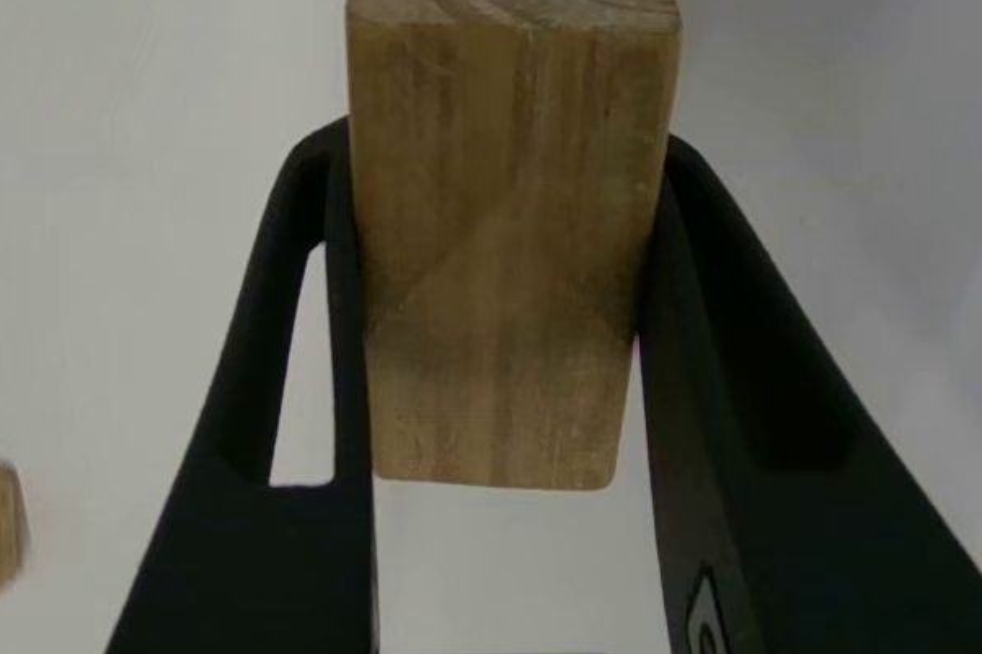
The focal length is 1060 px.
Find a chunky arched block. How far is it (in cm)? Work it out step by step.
Pixel: (508, 204)
Opposite edges: (353, 192), (656, 204)
Size in the image = √((656 − 353)² + (204 − 192)²) = 303 px
Real size ≈ 2.9 cm
Distance from the camera = focal length × real size / size in the image = 1060 × 2.9 / 303 = 10.1 cm
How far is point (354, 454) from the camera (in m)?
0.079
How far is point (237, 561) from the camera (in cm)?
7.1
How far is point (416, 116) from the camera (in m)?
0.097
